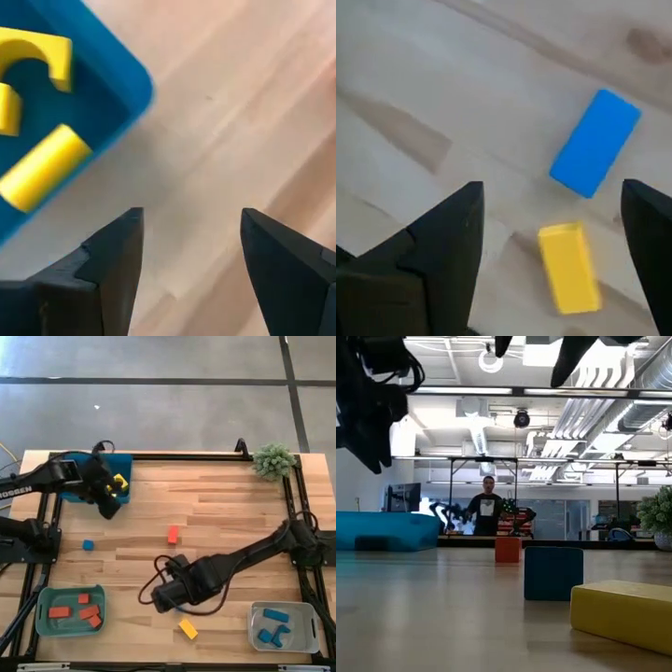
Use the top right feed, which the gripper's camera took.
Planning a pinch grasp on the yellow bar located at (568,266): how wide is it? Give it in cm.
It measures about 3.3 cm.
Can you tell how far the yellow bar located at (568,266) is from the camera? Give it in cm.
Around 25.1 cm.
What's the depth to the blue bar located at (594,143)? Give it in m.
0.231 m.
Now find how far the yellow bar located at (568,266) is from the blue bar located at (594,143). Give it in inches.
Estimated: 3.5 in.
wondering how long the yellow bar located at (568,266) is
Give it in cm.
Somewhere around 6.3 cm.
